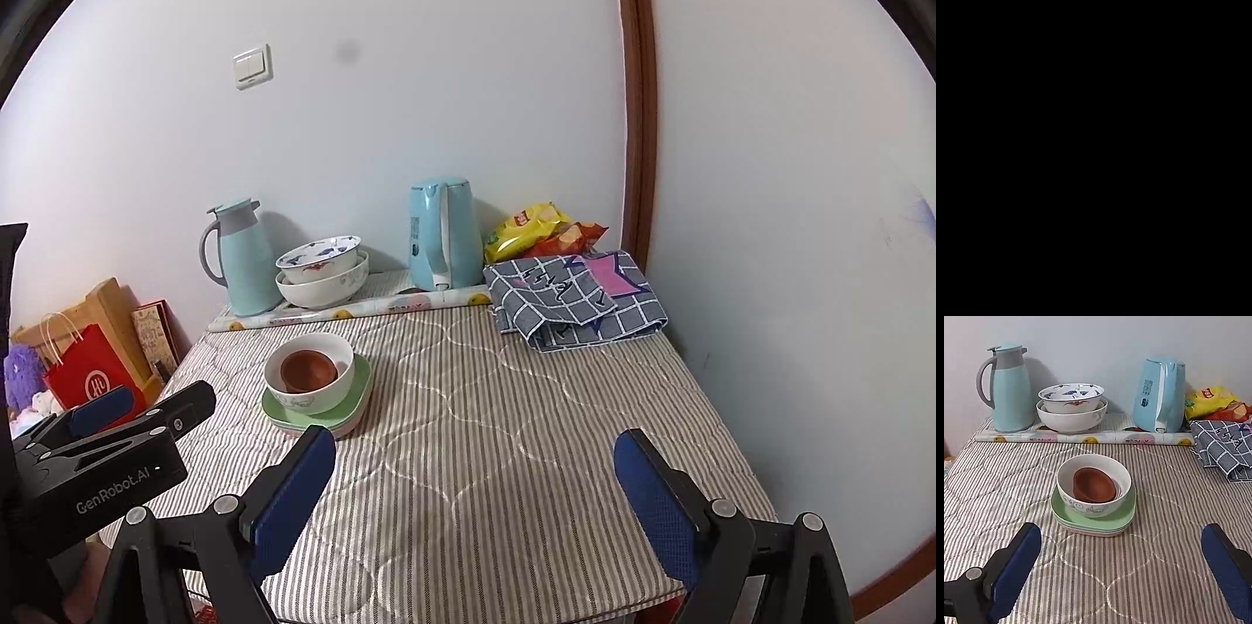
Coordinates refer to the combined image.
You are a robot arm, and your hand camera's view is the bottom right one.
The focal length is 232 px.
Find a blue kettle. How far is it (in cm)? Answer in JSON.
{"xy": [1160, 395], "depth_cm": 56.4}
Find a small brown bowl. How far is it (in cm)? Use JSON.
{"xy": [1094, 484], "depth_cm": 38.6}
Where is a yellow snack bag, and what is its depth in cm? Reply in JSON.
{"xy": [1215, 403], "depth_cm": 63.8}
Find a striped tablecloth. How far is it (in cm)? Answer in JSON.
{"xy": [1125, 597], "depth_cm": 29.1}
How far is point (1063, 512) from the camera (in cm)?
37.0
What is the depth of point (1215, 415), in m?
0.65
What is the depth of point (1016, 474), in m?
0.48
